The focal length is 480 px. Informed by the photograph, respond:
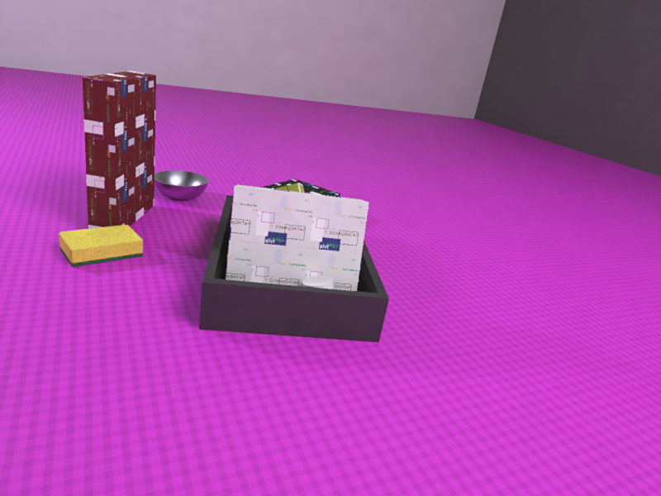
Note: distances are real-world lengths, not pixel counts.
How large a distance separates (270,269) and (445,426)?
13.13 inches

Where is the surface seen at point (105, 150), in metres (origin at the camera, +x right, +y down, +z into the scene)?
(-0.389, -0.169, 0.838)

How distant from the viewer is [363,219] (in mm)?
748

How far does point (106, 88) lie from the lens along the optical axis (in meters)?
0.80

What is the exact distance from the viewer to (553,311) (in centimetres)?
90.9

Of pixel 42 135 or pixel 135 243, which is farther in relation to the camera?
pixel 42 135

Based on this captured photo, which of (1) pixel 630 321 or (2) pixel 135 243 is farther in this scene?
(1) pixel 630 321

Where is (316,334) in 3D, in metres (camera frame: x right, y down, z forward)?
(-0.021, 0.125, 0.701)

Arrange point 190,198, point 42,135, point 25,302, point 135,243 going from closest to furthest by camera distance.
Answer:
point 25,302 → point 135,243 → point 190,198 → point 42,135

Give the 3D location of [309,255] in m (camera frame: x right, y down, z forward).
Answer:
(-0.032, 0.011, 0.745)

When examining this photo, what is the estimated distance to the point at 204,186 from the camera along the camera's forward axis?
112.9 centimetres

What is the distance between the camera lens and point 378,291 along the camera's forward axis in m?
0.70

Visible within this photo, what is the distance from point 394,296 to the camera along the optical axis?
2.830 feet

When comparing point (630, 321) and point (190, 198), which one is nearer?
point (630, 321)

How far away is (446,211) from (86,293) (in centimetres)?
99.3

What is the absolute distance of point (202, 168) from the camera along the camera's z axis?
4.631 feet

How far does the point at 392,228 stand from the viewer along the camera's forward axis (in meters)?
1.19

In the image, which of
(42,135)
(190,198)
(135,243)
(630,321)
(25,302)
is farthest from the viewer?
(42,135)

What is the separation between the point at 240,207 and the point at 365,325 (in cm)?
25.4

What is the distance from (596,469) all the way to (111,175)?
84.3 cm

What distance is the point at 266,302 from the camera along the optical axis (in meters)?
0.67

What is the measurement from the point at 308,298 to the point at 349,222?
14.3cm

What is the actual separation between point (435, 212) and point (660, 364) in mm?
699
